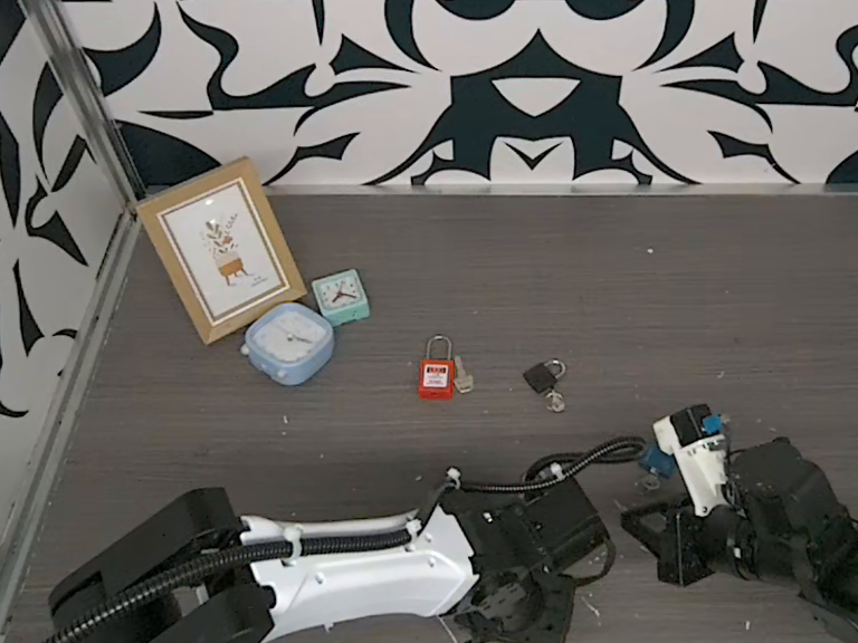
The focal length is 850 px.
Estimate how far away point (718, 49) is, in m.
1.109
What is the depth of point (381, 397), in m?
1.031
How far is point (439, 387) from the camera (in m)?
1.009
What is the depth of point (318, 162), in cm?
124.2
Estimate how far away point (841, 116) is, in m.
1.195
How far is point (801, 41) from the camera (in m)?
1.112
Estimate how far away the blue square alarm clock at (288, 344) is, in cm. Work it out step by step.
Real span ≈ 11.0 cm
Edges: (241, 344), (334, 344)
Span in the image = 334 - 241 = 93 px
Distance = focal length * real span / span in the image = 850 * 11.0 / 93 = 100.5 cm
